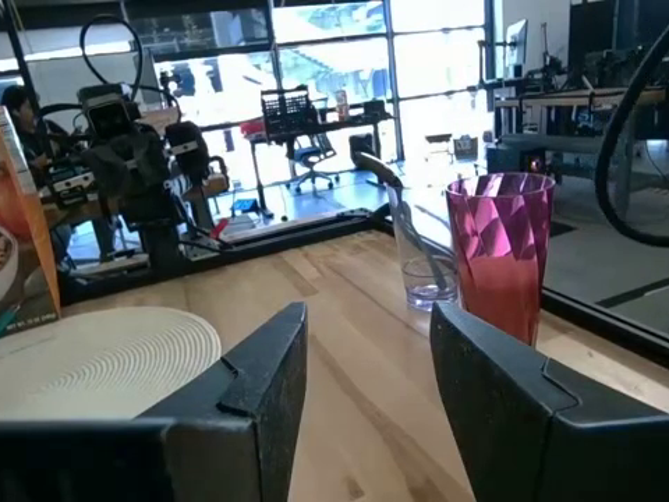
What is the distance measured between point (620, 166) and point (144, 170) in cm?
327.5

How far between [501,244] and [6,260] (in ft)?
1.965

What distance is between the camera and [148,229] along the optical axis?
0.705 m

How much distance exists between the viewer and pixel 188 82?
428.3 centimetres

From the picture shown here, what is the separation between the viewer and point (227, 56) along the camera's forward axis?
434.1 cm

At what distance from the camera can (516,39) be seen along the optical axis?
13.463 feet

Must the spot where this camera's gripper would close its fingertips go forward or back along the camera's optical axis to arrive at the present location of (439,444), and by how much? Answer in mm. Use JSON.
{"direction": "forward", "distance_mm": 218}

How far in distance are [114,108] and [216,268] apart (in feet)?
0.987

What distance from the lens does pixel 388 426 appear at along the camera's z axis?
1.148 ft

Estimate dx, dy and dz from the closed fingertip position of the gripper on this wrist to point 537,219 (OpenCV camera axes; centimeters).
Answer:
(15.0, -4.3, 24.9)

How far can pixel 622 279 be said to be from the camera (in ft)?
7.599

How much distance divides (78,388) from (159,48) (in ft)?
14.733

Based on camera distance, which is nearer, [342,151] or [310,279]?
[310,279]

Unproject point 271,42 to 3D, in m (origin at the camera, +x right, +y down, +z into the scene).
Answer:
(-0.625, -2.057, 4.463)

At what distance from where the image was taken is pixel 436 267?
499 millimetres

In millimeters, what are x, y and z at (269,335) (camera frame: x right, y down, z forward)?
(-12, 16, 85)

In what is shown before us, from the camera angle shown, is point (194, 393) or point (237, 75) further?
point (237, 75)

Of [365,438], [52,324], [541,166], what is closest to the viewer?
[365,438]

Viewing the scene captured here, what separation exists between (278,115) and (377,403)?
13.863 ft

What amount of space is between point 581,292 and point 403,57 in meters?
3.513

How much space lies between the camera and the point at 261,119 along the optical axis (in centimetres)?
434.1

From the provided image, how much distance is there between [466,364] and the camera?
8.9 cm

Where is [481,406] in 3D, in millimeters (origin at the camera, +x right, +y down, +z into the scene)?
(27, 29, 83)

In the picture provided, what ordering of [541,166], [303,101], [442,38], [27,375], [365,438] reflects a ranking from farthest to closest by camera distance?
[442,38], [303,101], [541,166], [27,375], [365,438]

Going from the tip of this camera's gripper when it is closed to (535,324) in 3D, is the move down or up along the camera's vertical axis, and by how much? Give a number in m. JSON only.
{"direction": "down", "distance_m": 0.048}

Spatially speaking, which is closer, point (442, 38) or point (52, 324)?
point (52, 324)

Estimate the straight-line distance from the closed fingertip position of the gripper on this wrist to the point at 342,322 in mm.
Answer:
414
